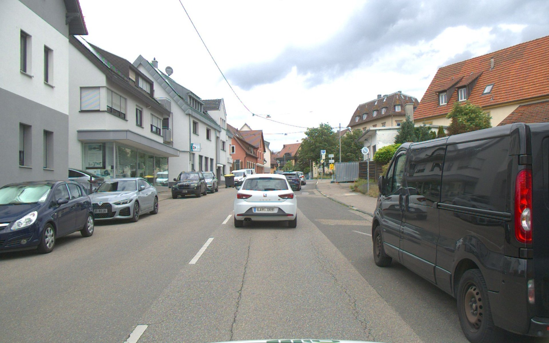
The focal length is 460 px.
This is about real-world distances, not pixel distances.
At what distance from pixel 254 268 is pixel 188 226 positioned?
654cm

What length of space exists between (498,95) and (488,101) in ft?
3.19

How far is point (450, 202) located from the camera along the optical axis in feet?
16.0

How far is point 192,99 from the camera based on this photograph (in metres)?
50.3

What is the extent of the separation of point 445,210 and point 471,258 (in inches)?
28.0

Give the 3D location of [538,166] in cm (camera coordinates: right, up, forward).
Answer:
(202, 2, 358)

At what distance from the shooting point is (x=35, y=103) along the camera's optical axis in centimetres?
1739

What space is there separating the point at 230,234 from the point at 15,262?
4.54 metres

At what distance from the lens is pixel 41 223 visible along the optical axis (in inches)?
362

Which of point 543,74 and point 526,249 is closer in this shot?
point 526,249

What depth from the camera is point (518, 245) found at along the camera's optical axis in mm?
3710

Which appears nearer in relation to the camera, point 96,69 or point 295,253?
point 295,253

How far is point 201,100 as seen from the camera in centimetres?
5421

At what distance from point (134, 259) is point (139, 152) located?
27.2m

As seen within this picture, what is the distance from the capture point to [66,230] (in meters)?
10.4

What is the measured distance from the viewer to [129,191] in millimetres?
16334

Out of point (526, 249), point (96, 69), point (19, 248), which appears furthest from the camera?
point (96, 69)

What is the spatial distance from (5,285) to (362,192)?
24876 mm

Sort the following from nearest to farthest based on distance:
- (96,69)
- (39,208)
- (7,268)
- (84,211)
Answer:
1. (7,268)
2. (39,208)
3. (84,211)
4. (96,69)

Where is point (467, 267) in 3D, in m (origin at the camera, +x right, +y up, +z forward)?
(1.88, -0.94, 4.60)

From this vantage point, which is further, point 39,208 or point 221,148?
point 221,148

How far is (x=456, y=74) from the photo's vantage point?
50.9 metres

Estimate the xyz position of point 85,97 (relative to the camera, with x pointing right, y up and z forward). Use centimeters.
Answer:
(-1149, 407, 2747)
